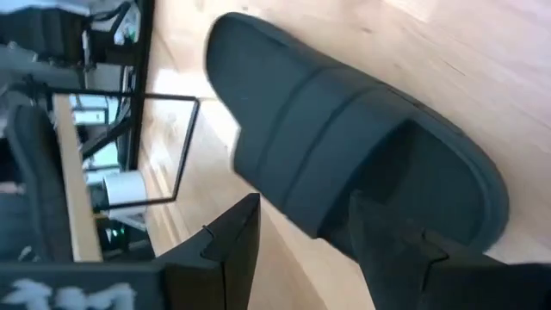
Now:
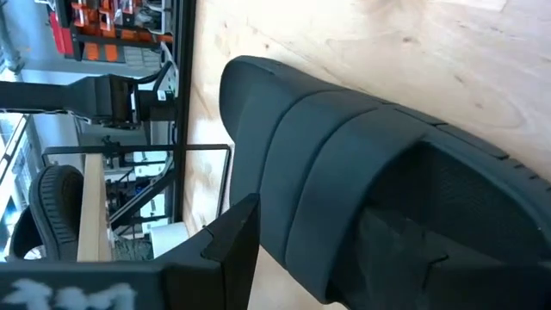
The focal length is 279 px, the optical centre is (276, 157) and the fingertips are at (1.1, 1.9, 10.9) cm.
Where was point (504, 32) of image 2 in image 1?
[428, 40]
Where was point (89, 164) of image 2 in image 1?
[62, 108]
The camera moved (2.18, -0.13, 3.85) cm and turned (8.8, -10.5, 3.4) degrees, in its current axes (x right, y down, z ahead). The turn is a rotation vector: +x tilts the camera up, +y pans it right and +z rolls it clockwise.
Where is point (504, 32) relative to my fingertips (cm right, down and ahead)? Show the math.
In image 1: (428, 40)
Lens distortion: small
Without the rotation = (428, 40) rotated by (-8.8, 10.5, -3.4) degrees = (484, 66)
Parallax in y = 66 − 32 = 34 px
Pixels from centre = 66 − 157 = -91 px
Depth = (focal length × move down − pixels from centre × move ahead) / parallax = (279 × (-0.13) − (-91) × 3.85) / 34 = (-36.27 − (-350.35)) / 34 = 314.08 / 34 = 9.2 cm
Right of the camera = (x − centre x) × depth / focal length = (504 − 276) × 9.2 / 279 = 7.5 cm
Down from the camera = (y − centre y) × depth / focal length = (32 − 157) × 9.2 / 279 = -4.1 cm
From the fingertips = (right, down, depth) − fingertips = (7.5, -4.1, 9.2) − (1.1, 1.9, 10.9) = (6.4, -6.0, -1.7) cm
Would closing now pinch that exact spot? no
